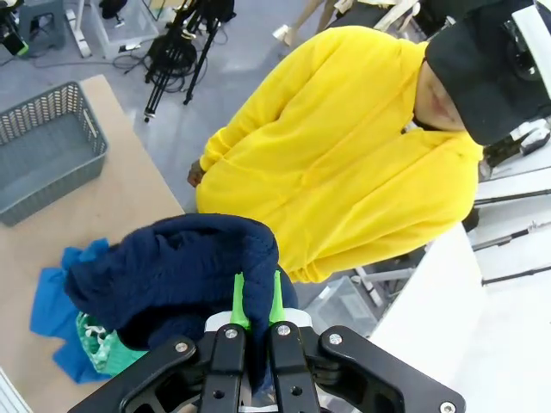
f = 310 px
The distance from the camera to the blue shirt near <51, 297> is 20.9 inches.
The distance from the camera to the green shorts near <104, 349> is 19.3 inches.
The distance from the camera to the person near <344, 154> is 22.2 inches.
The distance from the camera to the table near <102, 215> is 25.7 inches.
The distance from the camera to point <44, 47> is 55.3 inches.
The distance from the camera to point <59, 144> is 24.6 inches.
